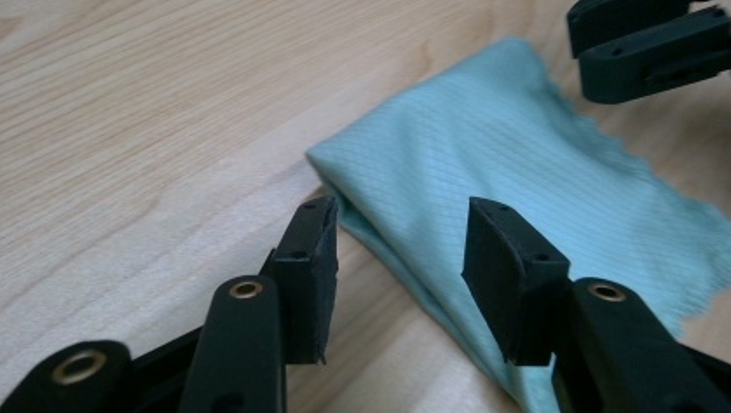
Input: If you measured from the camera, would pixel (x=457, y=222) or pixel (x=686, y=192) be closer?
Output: pixel (x=457, y=222)
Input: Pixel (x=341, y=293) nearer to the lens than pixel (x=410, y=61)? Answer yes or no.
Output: yes
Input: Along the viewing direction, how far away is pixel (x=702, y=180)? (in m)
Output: 0.18 metres
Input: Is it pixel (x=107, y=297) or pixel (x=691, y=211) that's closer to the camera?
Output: pixel (x=107, y=297)
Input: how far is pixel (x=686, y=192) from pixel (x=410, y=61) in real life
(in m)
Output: 0.14 metres
